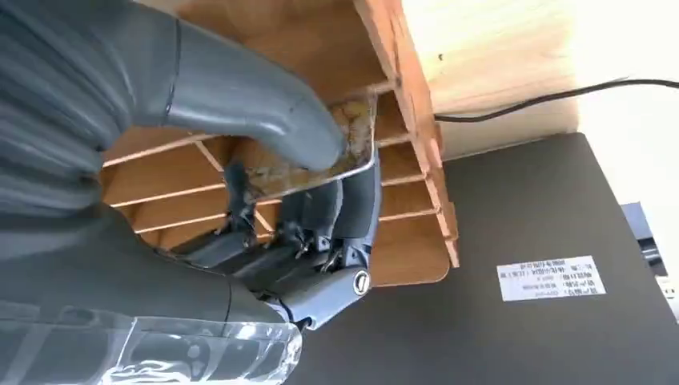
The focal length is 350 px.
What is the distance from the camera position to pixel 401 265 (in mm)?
277

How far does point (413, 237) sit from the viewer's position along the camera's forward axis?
0.938 ft

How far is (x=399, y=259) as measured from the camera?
0.280 metres

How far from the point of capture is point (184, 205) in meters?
0.256

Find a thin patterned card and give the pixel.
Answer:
(359, 137)

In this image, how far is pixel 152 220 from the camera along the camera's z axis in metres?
0.261
